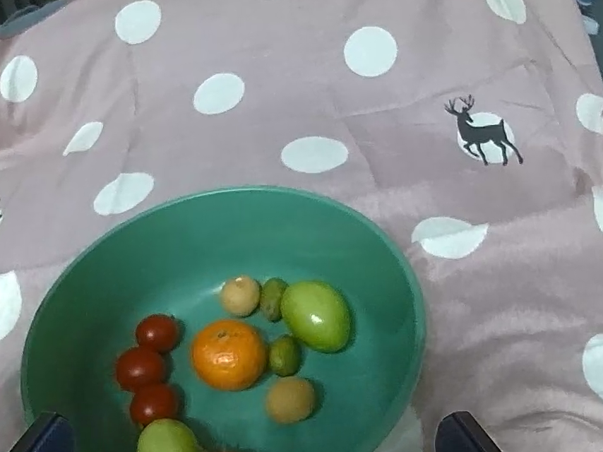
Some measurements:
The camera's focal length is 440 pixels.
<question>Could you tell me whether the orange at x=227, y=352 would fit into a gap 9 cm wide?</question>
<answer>Yes</answer>
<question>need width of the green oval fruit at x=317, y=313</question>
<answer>4 cm</answer>
